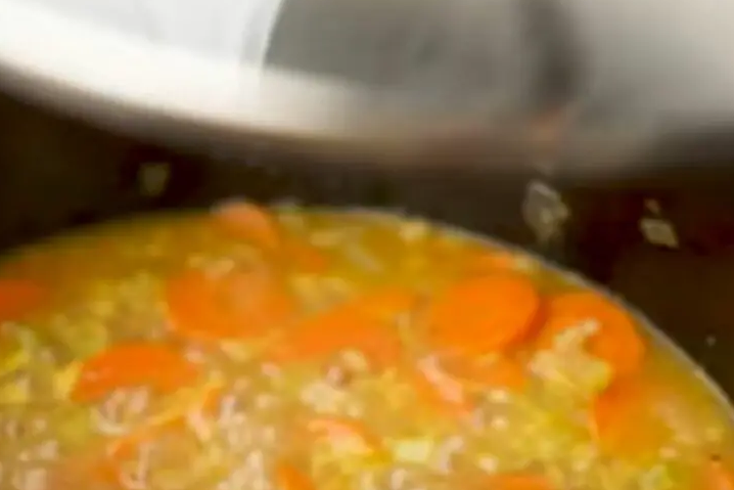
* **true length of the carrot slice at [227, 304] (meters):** 0.029
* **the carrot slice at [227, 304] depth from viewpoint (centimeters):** 52.0
